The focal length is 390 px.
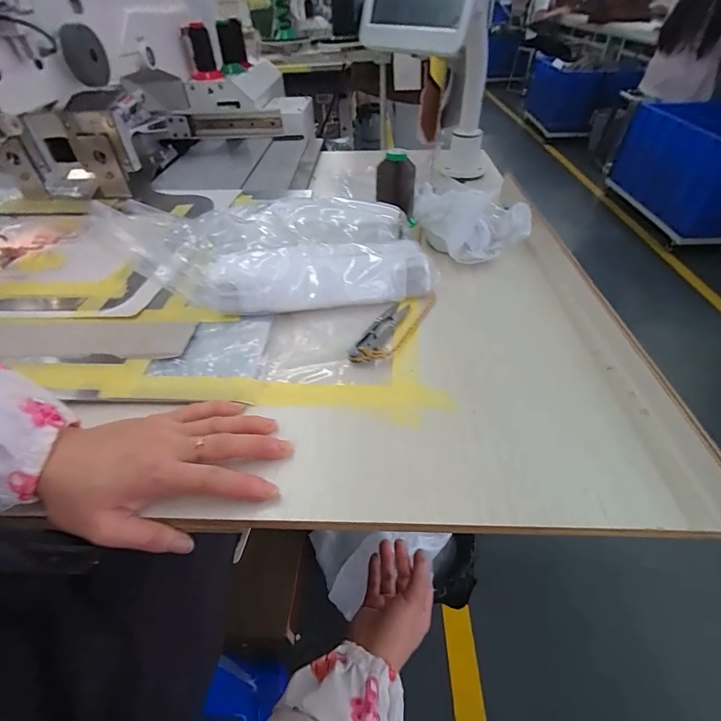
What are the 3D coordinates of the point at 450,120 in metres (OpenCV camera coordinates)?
(0.231, -0.617, 1.004)

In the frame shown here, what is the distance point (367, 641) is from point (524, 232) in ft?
1.50

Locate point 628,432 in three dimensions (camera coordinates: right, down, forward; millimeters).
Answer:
(205, 55, 298)

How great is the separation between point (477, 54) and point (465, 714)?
123.7 centimetres

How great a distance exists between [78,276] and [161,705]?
441mm

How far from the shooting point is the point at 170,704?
32.1 cm

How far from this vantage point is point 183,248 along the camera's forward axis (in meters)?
0.41

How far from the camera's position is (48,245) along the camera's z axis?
51.5cm

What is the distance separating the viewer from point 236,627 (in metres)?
0.84

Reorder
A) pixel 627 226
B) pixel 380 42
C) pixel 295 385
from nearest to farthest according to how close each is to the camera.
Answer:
pixel 295 385, pixel 380 42, pixel 627 226

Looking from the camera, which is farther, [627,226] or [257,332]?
[627,226]

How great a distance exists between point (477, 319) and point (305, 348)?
19.4 centimetres

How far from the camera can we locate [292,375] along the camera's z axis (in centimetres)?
34.1

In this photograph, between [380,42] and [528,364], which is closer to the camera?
[528,364]

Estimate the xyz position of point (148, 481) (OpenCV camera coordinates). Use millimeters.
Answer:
(-130, 74, 239)

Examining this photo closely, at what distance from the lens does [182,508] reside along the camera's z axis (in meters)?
0.25

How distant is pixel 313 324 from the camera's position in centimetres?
39.2

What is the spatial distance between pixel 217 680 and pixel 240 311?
23.09 inches

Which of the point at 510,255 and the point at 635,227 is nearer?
the point at 510,255

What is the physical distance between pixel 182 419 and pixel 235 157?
2.512 feet

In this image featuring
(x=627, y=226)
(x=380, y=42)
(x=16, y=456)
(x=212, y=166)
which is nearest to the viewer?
(x=16, y=456)

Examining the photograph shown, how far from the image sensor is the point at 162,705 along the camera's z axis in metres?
0.32

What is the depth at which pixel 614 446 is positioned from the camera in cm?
29.4
